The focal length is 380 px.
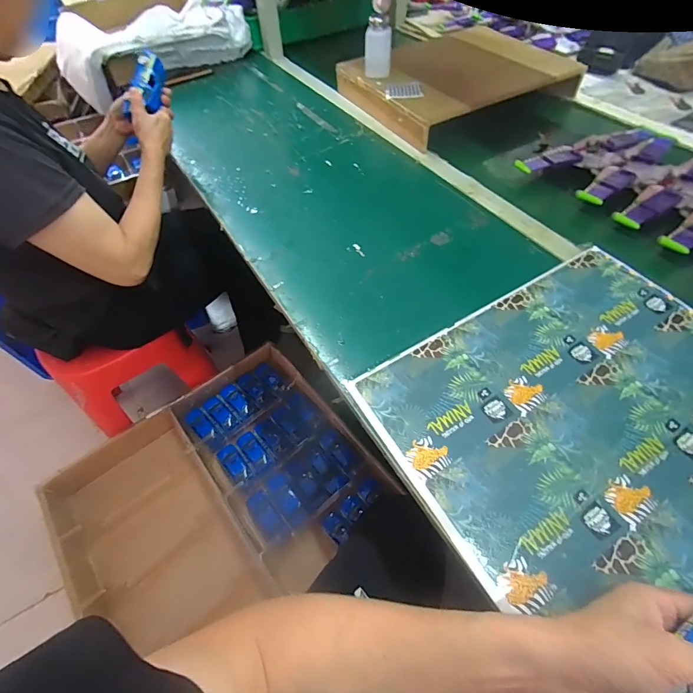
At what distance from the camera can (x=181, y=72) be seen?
104.3cm

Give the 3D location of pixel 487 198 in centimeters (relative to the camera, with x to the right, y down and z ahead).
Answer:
(25.5, -26.9, 69.0)

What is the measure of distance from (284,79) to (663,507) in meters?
1.218

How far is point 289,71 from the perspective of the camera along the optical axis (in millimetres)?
1072

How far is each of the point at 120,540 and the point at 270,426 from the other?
1.338 ft

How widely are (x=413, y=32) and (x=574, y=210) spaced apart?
101.0cm

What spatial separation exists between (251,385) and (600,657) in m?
0.948

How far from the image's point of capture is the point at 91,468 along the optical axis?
0.937 meters

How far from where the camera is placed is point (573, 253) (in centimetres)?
59.0

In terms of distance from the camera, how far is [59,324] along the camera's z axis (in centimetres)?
74.2

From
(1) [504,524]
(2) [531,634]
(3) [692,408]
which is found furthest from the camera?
(3) [692,408]

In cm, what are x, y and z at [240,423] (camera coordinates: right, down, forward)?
(-28.6, 21.0, 102.6)

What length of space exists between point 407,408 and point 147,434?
812 millimetres

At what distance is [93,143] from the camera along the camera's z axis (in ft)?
2.534

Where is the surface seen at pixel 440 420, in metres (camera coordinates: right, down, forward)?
(0.110, 0.086, 0.444)

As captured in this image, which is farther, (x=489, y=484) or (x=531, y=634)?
(x=489, y=484)

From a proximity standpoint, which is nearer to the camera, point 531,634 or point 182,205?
point 531,634

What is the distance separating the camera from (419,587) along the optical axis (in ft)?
1.957

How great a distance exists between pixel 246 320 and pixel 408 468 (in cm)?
96.3

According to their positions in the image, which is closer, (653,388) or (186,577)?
(653,388)

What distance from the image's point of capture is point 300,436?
3.148 feet

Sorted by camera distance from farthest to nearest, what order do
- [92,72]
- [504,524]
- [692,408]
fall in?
[92,72], [692,408], [504,524]

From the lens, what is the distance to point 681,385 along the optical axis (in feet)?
1.488
